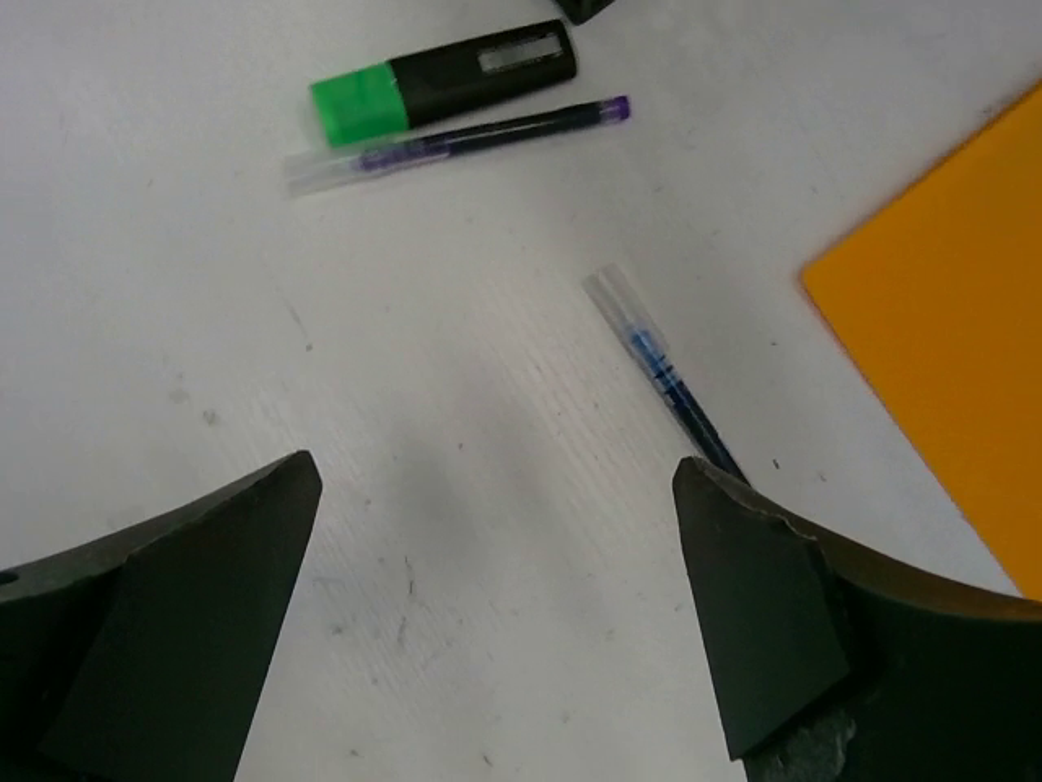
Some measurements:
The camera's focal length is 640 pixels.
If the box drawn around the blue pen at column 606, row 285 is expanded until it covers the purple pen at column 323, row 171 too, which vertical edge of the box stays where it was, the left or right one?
right
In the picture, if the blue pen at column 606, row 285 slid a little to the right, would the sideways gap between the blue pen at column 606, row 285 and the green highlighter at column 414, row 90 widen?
yes
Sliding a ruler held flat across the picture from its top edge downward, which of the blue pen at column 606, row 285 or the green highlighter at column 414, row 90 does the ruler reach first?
the green highlighter
